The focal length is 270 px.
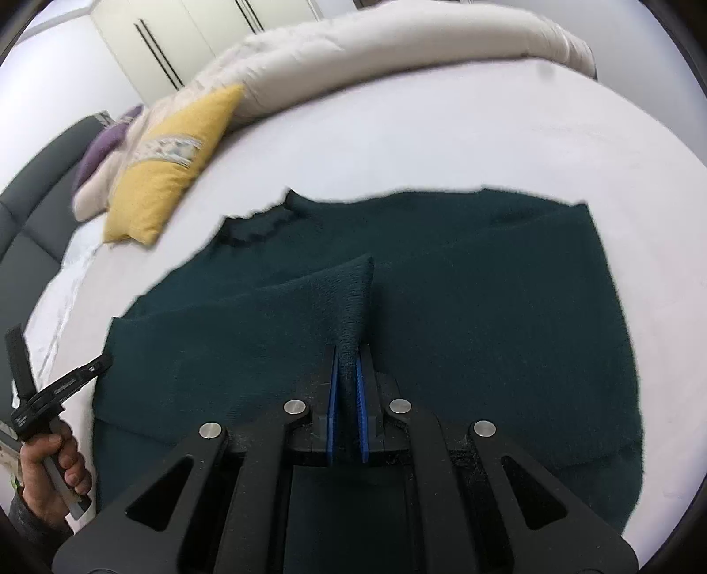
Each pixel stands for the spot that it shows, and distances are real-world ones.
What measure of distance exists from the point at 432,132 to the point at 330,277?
0.201 m

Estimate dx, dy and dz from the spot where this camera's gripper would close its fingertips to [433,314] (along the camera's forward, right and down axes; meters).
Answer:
(0.008, 0.044, -0.022)

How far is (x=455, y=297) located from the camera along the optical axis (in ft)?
0.451

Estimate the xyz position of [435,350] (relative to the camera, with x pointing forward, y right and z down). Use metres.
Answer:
(0.126, 0.043, 0.032)

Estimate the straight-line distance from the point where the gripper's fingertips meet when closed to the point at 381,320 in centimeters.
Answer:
2.9

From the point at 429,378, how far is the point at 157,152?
1.934ft

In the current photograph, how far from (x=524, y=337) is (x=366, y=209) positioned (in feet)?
0.472

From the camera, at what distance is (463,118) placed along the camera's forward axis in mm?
237

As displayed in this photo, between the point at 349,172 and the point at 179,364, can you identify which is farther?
the point at 349,172

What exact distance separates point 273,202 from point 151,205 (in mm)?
295

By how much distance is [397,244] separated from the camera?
17.6 centimetres

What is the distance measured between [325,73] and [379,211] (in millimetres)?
450

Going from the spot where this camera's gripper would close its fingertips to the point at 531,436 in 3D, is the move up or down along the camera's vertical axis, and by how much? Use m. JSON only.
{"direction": "down", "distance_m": 0.033}

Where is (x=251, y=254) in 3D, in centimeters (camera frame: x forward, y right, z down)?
(22.8, -8.5, -2.8)

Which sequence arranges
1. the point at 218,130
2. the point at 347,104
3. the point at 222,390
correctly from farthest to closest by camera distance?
the point at 218,130 > the point at 347,104 > the point at 222,390

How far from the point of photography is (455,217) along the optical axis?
171mm

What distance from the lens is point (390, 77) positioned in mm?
394

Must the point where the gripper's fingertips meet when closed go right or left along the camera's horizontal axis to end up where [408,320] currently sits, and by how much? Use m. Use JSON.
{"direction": "right", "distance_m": 0.031}

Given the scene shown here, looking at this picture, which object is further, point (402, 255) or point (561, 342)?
point (402, 255)

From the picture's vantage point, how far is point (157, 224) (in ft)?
1.266

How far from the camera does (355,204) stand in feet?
0.693

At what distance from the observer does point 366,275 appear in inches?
5.84

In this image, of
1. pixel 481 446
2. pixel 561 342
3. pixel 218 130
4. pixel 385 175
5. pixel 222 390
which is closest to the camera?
pixel 481 446

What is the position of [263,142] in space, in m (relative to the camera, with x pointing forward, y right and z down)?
(0.412, -0.147, -0.251)

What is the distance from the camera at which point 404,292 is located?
149mm

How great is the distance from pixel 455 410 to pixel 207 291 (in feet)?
0.728

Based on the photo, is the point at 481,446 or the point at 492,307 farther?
the point at 492,307
